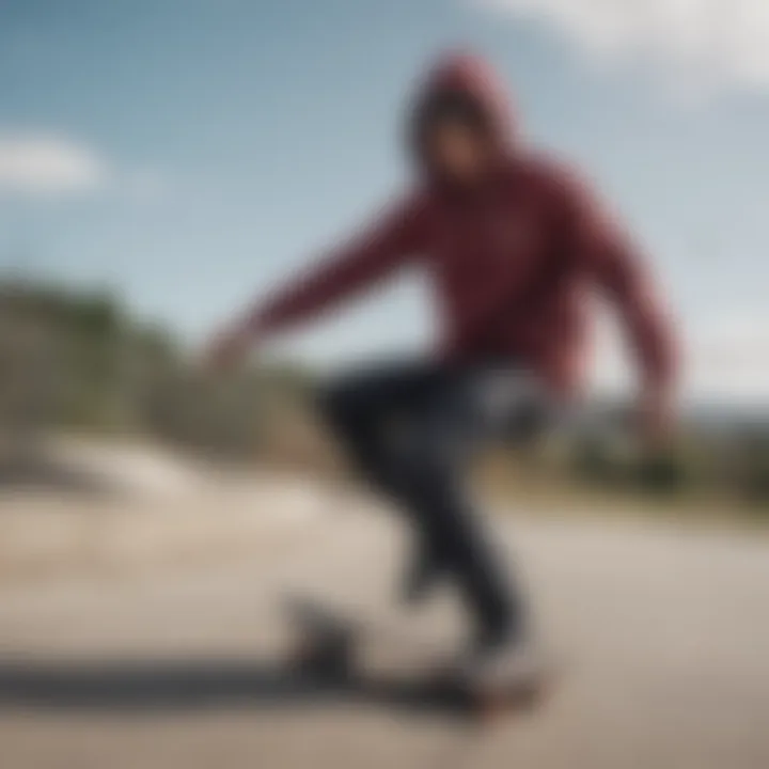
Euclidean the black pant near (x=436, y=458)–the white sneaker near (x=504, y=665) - 0.48 m.
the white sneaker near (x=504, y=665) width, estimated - 0.10 m.
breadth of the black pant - 0.41 m.
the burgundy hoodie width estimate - 0.64 m.
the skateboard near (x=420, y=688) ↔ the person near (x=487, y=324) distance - 0.84 m.
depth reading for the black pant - 3.71 m.
